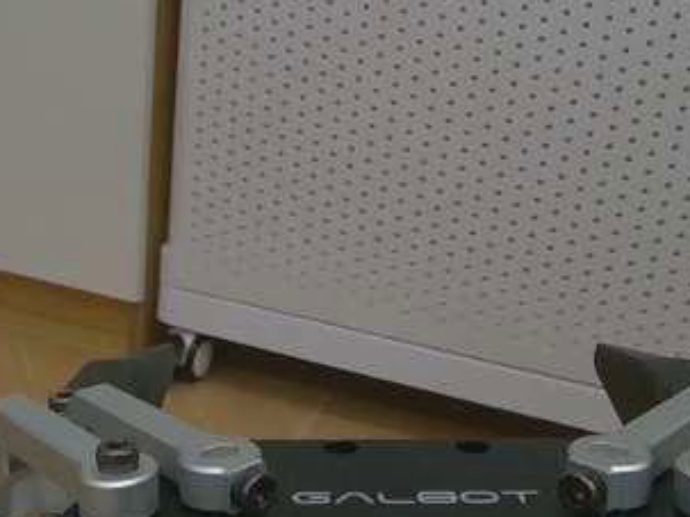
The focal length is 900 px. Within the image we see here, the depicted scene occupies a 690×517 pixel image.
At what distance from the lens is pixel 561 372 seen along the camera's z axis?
0.787 m

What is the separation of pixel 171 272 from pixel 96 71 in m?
0.204

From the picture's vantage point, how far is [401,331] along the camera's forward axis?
82.0cm

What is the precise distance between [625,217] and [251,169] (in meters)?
0.327

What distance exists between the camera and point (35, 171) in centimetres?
87.9

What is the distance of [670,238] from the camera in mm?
722

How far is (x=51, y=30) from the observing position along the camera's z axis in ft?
2.709

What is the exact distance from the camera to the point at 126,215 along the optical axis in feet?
2.839

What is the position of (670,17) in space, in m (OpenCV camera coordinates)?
(0.249, -0.184, 0.669)

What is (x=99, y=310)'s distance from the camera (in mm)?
927

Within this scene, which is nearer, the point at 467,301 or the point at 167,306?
the point at 467,301

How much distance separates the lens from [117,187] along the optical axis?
85.8 centimetres

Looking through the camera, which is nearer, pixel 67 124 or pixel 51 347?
pixel 67 124

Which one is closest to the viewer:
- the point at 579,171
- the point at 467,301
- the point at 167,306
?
the point at 579,171

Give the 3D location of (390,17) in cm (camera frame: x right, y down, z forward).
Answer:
(3.8, -20.2, 73.4)

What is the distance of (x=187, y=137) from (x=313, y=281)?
0.577ft

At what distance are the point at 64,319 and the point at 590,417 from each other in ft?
1.754

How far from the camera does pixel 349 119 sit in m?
0.772

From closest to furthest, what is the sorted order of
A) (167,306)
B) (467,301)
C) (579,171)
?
(579,171) → (467,301) → (167,306)

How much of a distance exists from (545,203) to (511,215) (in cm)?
3.0

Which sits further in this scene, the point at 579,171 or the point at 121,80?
the point at 121,80

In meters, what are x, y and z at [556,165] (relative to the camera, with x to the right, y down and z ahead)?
(0.174, -0.077, 0.731)

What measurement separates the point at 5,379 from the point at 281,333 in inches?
10.50
